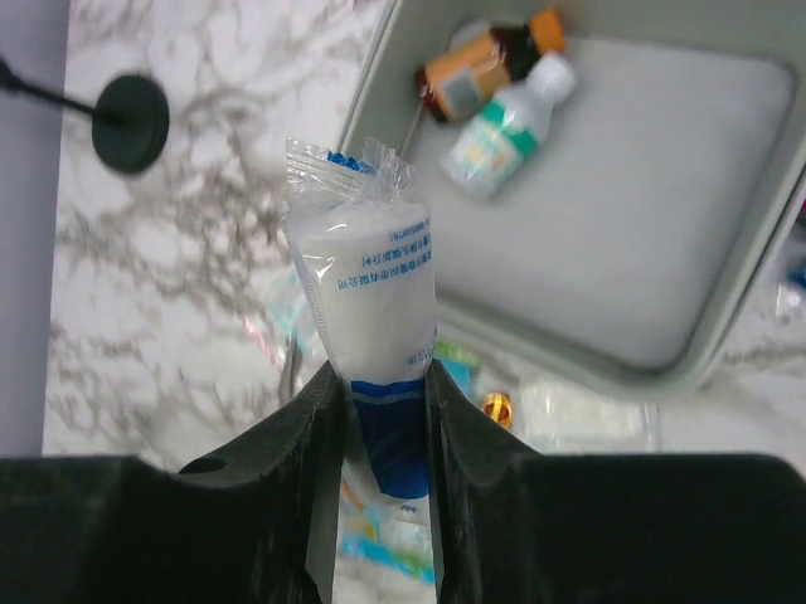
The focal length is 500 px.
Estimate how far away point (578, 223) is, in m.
0.338
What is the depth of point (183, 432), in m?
0.523
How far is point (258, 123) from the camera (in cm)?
47.3
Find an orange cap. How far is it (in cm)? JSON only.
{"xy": [547, 28], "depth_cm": 31.5}
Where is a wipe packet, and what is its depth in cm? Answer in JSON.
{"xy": [357, 227], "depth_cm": 11.3}
